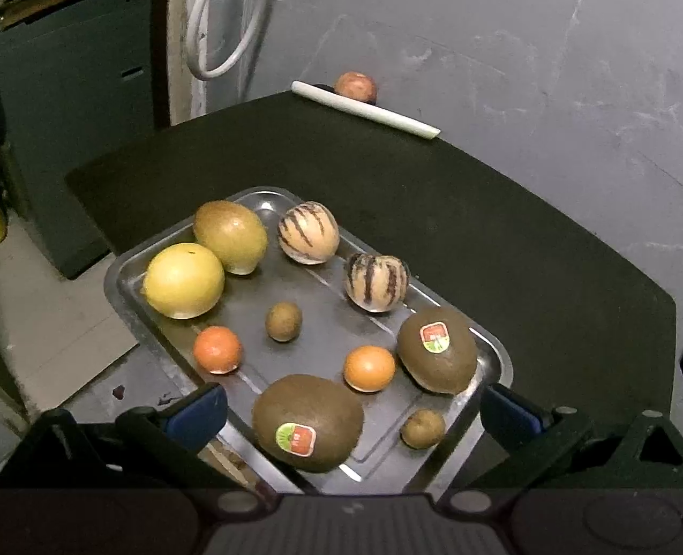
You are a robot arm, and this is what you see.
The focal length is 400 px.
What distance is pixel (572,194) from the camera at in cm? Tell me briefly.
Around 48.8 centimeters.
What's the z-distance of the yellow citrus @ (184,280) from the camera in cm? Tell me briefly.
Maybe 25.9 centimeters.
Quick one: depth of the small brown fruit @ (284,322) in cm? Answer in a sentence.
I'd estimate 27.9 centimeters.
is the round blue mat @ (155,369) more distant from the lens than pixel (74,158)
I don't see the round blue mat anywhere in the frame.
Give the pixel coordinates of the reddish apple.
(356,86)
